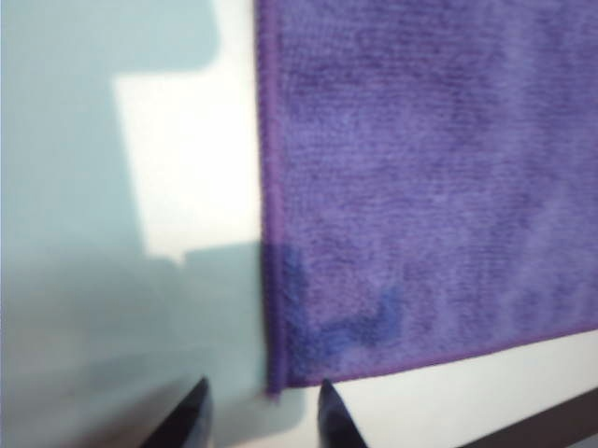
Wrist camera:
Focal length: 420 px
- I need to know: is the point at <255, 39> over 200 millimeters from the camera? Yes or no?
- No
- Judging by depth only, is the point at <38, 175> nearer to the viewer than the point at <418, 126>? Yes or no?
- Yes
- Tell me the distance between the camera and the point at <324, 107>. Give it in mm. Tell me briefly.
- Maybe 106 millimeters.
- Tell me how far into the scene the point at <206, 137> sits, measured from the camera. Give it in mm. Tell me briefly.
- About 99 millimeters.
- Can you tell how far the point at <275, 34> is from the camera (mm)? Tell me briefly.
- The depth is 97 millimeters.
- Is the point at <168, 168> less than 240 millimeters out from the lens? Yes or no?
- Yes
- need distance the point at <38, 175> to the point at <324, 107>
Give it in mm. Tell me briefly.
- About 66 millimeters.
